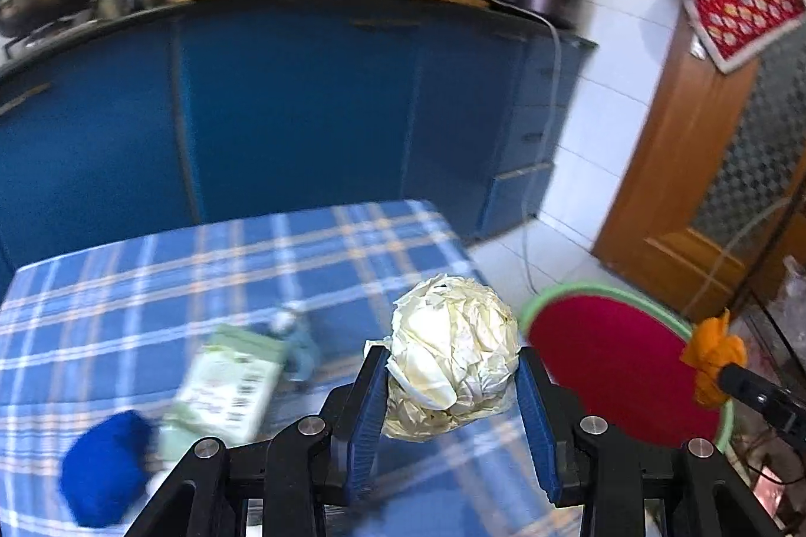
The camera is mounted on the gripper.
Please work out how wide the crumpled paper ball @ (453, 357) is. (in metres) 0.04 m
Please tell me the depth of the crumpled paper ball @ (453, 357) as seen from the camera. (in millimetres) 107 mm
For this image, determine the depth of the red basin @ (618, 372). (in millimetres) 430 mm
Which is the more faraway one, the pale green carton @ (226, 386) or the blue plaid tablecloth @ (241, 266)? the blue plaid tablecloth
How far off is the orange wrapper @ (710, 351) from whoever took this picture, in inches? 8 in
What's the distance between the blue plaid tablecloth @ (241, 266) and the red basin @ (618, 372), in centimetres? 45 cm
